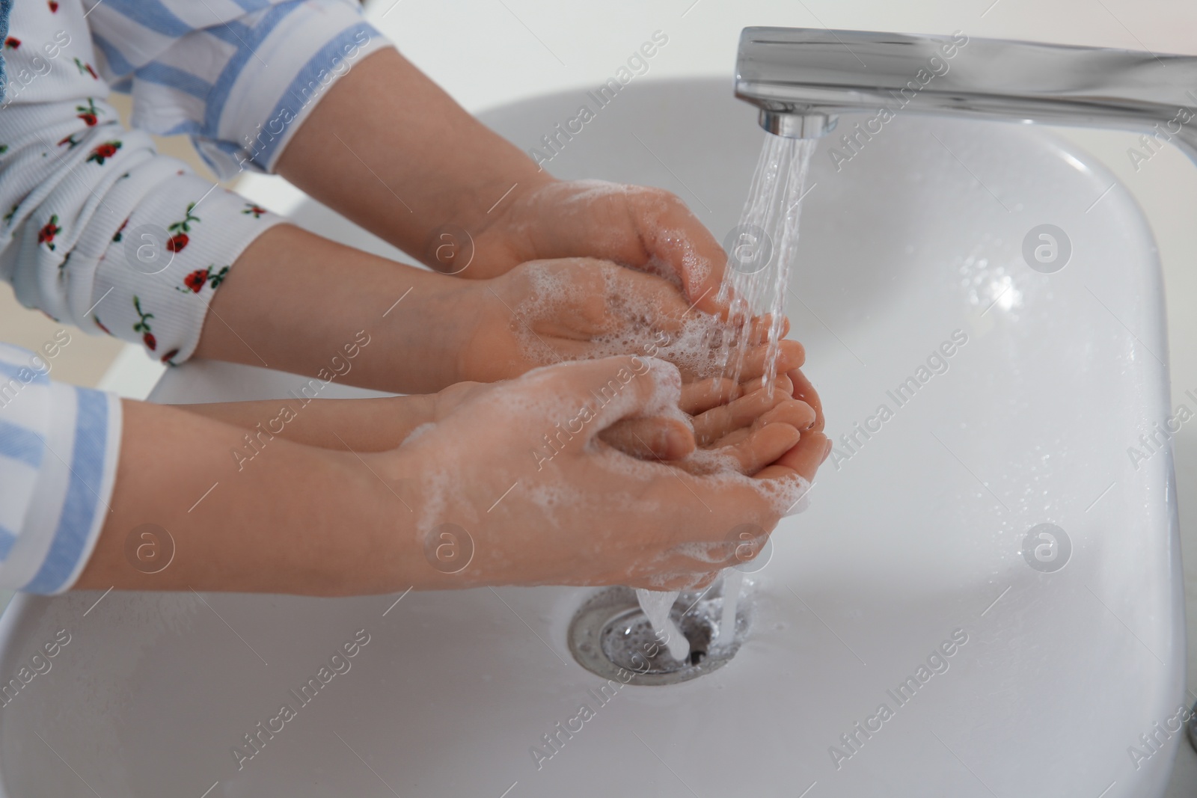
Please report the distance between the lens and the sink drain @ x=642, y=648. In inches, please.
22.0 inches

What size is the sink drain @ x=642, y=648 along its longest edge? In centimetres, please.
6.4 centimetres

